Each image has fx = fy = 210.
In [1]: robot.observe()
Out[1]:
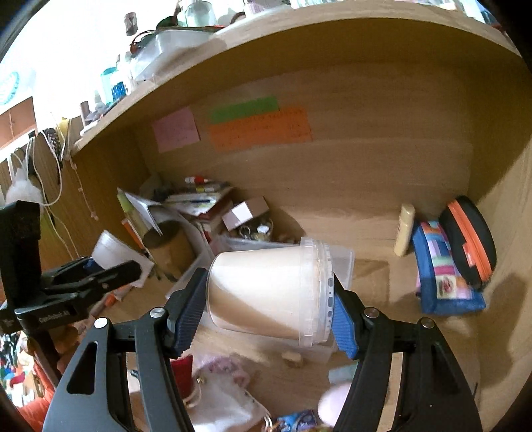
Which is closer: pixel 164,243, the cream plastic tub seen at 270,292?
The cream plastic tub seen at 270,292 is nearer the lens.
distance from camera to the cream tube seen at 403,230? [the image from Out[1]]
Around 28.6 centimeters.
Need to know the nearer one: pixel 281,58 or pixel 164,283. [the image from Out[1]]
Going with pixel 281,58.
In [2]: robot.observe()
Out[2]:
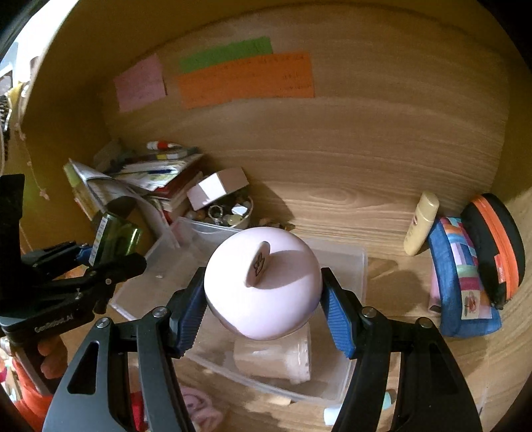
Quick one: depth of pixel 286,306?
Somewhere near 8.2 centimeters.
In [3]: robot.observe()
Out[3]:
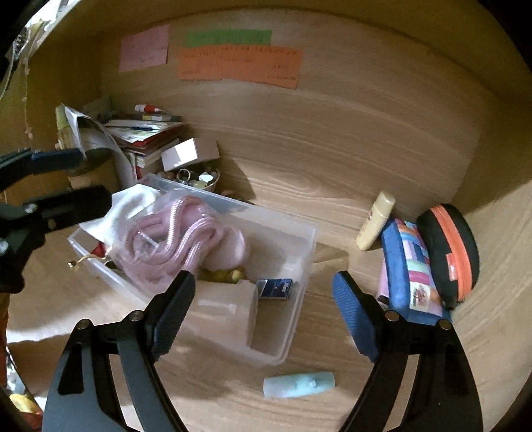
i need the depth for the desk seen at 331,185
30.9 centimeters, roughly.
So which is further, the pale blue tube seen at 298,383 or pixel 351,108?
Probably pixel 351,108.
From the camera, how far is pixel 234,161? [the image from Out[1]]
39.9 centimeters from the camera.
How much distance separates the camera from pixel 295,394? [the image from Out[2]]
Looks like 10.6 centimeters.
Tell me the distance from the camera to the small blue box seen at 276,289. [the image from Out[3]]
The depth is 21.2 centimeters.
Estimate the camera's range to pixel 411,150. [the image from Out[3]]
Its depth is about 22.9 centimeters.
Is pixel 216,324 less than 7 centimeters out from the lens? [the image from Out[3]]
no
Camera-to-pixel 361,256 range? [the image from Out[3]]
Pixel 361,256 sits about 29.2 centimeters away.
